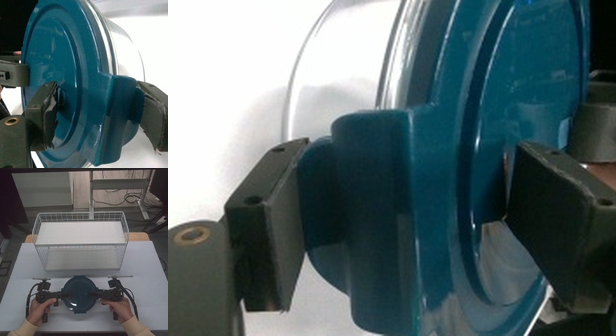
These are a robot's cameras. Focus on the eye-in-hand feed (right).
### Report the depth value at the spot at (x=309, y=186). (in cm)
9.6 cm

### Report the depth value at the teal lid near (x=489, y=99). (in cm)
9.9 cm

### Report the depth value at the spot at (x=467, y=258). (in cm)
10.2 cm

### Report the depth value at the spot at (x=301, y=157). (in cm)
9.7 cm

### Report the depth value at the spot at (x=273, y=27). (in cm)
17.1 cm

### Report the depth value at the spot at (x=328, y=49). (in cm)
18.2 cm

